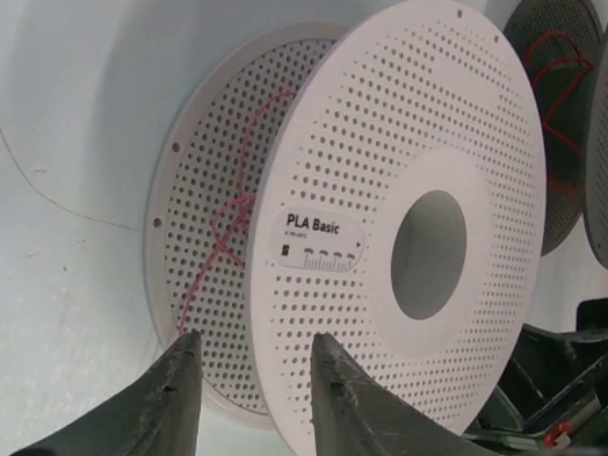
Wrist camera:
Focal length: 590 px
> If sunlight bounced off a mirror at the grey spool near (x=557, y=8) and landed on the white perforated spool near (x=413, y=120), which way in the frame would the reflected light travel, left or right?
left
> If every pixel's x is replaced by image width minus x, does the white perforated spool near (x=413, y=120) then sit to the left or right of the grey spool near (x=557, y=8)?
right
> Does `assert z(the white perforated spool near (x=413, y=120)) <= z(the grey spool near (x=557, y=8))` pass, with z the distance along the camera's optical axis?
yes
